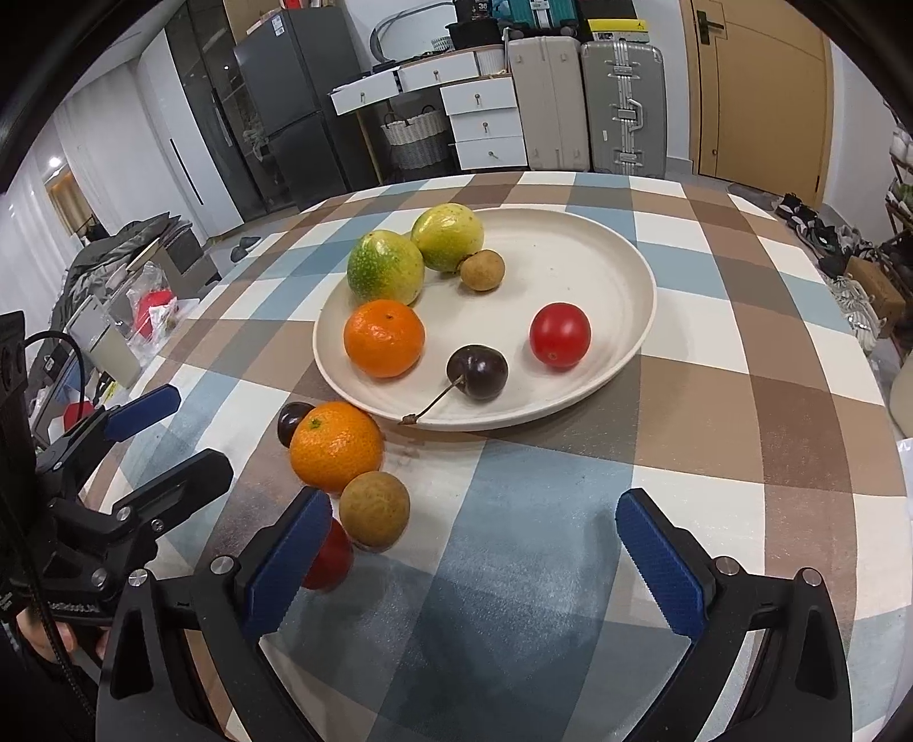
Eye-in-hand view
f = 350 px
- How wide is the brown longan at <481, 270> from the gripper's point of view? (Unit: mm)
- 29 mm
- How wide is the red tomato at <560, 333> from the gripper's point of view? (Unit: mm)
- 29 mm
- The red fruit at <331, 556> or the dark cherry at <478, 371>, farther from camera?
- The dark cherry
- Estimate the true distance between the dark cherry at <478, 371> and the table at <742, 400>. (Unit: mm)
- 134 mm
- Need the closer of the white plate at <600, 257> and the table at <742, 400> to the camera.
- The table
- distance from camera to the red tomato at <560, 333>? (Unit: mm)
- 150 mm
